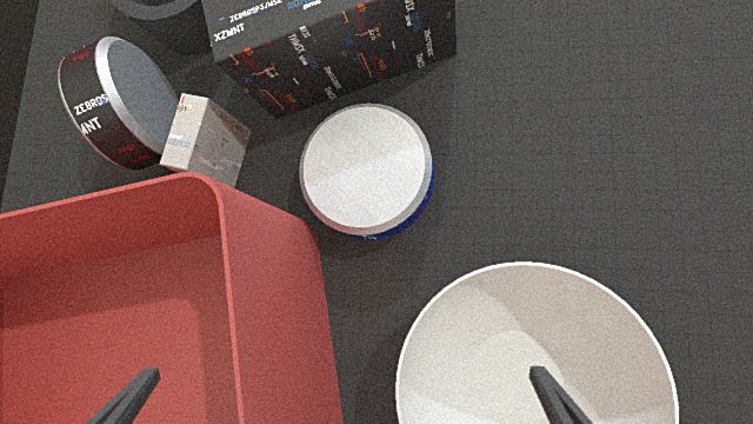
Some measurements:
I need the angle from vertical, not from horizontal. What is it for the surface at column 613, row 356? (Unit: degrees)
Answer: 36 deg
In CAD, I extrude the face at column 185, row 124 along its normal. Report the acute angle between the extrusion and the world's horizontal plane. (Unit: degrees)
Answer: 90 deg
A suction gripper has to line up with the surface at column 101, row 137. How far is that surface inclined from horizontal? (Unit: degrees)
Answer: 50 deg
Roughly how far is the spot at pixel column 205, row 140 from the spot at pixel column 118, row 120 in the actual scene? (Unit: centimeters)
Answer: 5 cm
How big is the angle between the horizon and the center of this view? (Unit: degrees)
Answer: 75 deg
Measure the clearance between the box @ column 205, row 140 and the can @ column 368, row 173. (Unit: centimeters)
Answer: 6 cm
